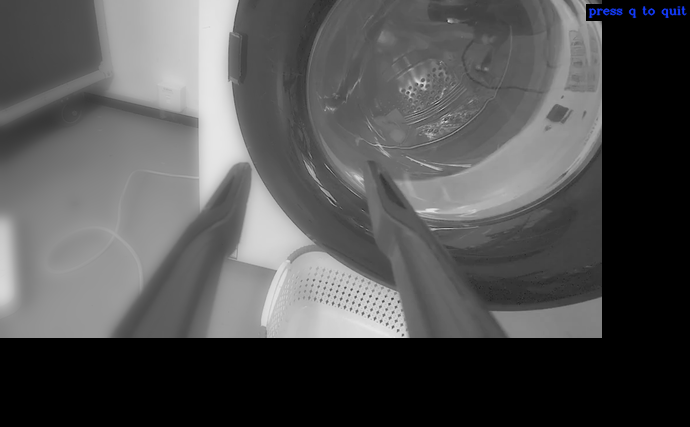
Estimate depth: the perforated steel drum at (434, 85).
38.9 cm
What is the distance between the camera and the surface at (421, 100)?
40.3 cm
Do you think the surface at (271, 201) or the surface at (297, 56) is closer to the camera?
The surface at (297, 56)
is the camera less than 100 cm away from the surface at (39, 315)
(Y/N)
Y
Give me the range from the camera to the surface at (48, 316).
51.1 cm
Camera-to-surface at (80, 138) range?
94.8 cm
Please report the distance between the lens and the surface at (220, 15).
35.2 cm
